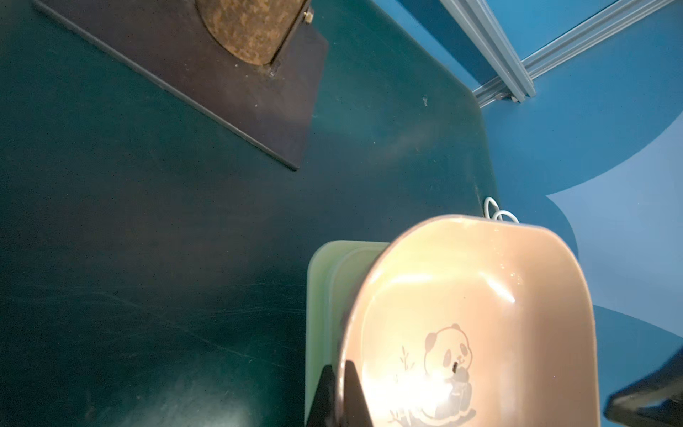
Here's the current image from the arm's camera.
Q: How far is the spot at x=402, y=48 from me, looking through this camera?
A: 13 inches
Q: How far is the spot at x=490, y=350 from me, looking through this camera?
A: 6 inches
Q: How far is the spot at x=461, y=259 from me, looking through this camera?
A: 6 inches
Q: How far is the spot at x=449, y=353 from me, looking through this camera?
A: 6 inches
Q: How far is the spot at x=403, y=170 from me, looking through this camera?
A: 11 inches
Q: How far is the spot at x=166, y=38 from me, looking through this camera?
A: 5 inches
